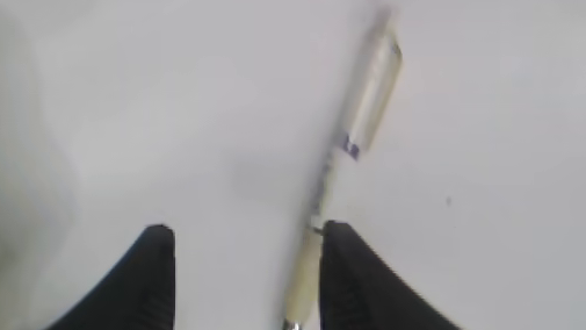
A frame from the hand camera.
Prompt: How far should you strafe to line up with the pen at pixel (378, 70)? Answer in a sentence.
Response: The left-right offset of the pen at pixel (378, 70) with respect to the end effector is 5 centimetres right.

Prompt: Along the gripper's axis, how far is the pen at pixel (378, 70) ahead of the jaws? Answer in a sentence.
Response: Looking down the gripper's axis, the fingertips are behind the pen at pixel (378, 70) by 11 centimetres.

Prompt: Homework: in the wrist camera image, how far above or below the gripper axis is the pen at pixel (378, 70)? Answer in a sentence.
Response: In the eye-in-hand camera, the up/down gap between the gripper's aim and the pen at pixel (378, 70) is 1 centimetre up.

